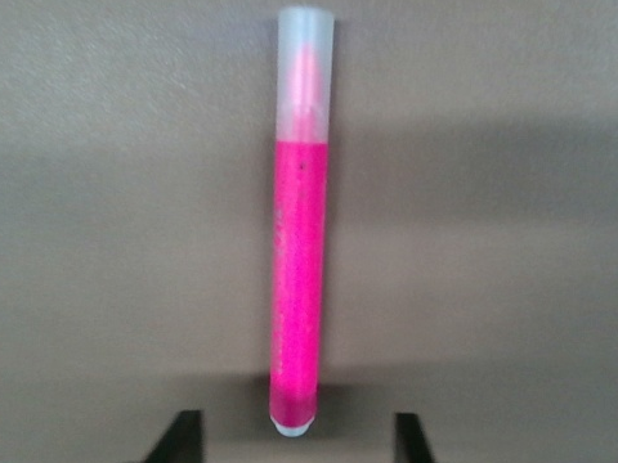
How much distance separates the camera from point (227, 10)? Roughly is fine. Answer in a sentence.
Answer:
Point (227, 10) lies at roughly 15 centimeters from the camera.
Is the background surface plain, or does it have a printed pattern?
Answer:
The surface is plain, with no printed pattern, only soft bands of shadow.
i need the depth for point (108, 208)
Roughly is fine. Answer in a sentence.
Answer:
The photo places point (108, 208) at a depth of 16 centimeters.
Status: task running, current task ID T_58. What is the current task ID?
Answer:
The current task ID is T_58.
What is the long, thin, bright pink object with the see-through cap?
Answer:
It is a marker or highlighter pen.
Estimate the true distance between the magenta pen located at (299, 228) and point (202, 172). Roughly is fine. Reply in plain English.
Answer:
Straight-line distance, the magenta pen located at (299, 228) to point (202, 172): 4 centimeters.
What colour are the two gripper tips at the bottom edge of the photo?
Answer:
Black
Verify: point (229, 440) has smaller depth from the camera than the magenta pen located at (299, 228). Write 1 for yes and 0 for no.
Answer:
0
